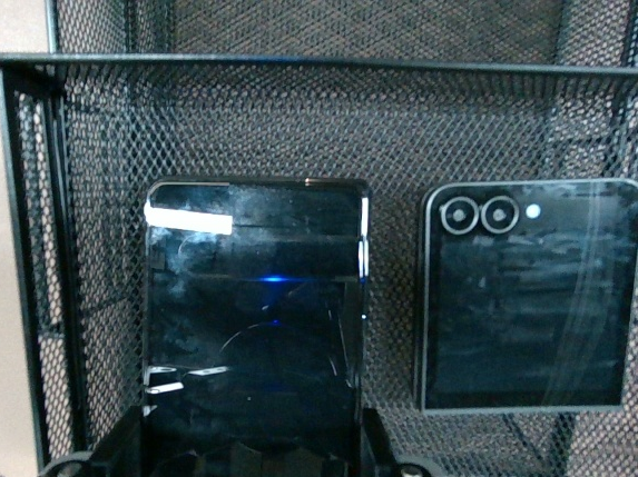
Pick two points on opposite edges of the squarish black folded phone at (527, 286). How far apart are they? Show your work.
Real size ≈ 8.2 cm
Edges: (527, 181), (527, 410)
Size in pixels = 410 − 181 = 229 px
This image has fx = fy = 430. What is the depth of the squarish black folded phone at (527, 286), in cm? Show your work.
Distance = focal length × real size ÷ size in pixels = 430 × 8.2 ÷ 229 = 15.4 cm
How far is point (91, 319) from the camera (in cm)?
18.5
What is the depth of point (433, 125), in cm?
25.6
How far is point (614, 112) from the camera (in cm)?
19.0
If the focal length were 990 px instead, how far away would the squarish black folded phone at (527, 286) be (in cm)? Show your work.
Distance = focal length × real size ÷ size in pixels = 990 × 8.2 ÷ 229 = 35.4 cm
